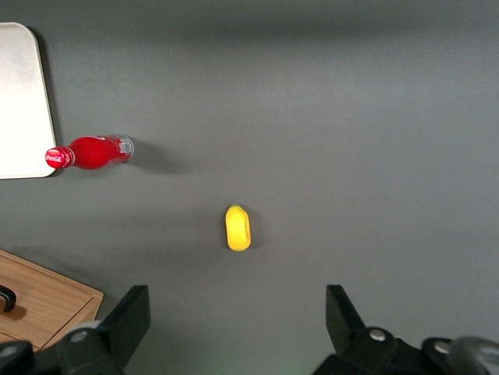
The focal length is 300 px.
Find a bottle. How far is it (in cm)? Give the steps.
Pixel: (89, 152)
Edges: (88, 136), (89, 169)
Apparent size = sqrt((89 - 88)**2 + (169 - 136)**2) = 33 px
Real size ~ 5.0 cm
Depth = focal length * real size / apparent size = 300 * 5.0 / 33 = 45.5 cm
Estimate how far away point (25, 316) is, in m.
0.489
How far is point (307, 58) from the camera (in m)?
0.527
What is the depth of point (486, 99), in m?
0.539
